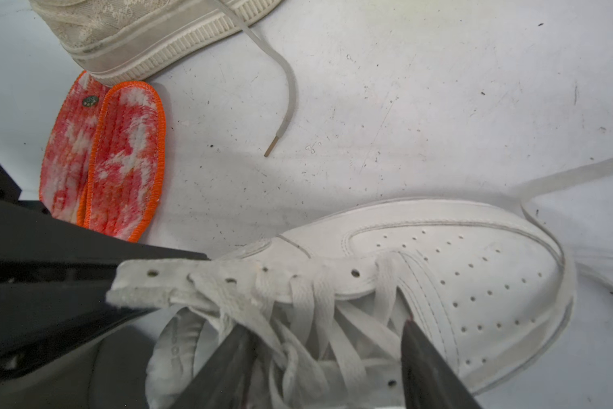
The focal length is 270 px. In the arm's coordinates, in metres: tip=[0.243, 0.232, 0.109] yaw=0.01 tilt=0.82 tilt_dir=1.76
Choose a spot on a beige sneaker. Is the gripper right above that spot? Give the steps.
Beige sneaker: pixel (158, 3)
Spot straight below the gripper: (353, 314)
Gap right in the image ≈ -0.157 m
Gap up in the image ≈ 0.229 m
Image right, in the arm's axes = (cos(yaw), sin(yaw)) = (cos(0.01), sin(0.01)) = (1.000, 0.010)
Image up, in the arm's axes = (-sin(yaw), cos(yaw)) = (-0.010, 1.000)
Move = gap right * image right + gap up * image up = -0.157 * (1.000, 0.010) + 0.229 * (-0.010, 1.000) = (-0.159, 0.227) m
New position = tip + move = (0.243, 0.232) + (-0.159, 0.227) = (0.084, 0.459) m
Length of the move = sqrt((-0.159)^2 + 0.227^2) = 0.277 m
Lined up (within 0.02 m)? 0.277 >= 0.02, so no
